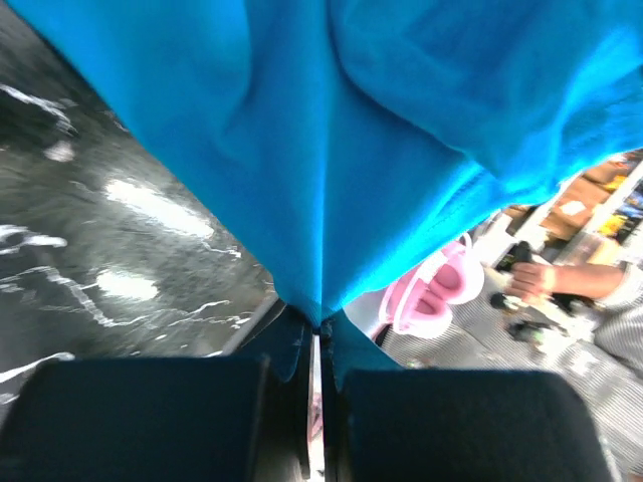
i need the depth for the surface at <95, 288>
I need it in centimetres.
15.9 cm.

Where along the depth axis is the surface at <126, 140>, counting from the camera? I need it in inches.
5.0 in.

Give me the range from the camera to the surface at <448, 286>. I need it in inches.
25.9 in.

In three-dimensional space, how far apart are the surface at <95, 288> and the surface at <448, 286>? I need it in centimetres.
58.8 cm.

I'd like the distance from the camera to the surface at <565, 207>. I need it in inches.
133.3 in.

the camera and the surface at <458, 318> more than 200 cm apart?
No.

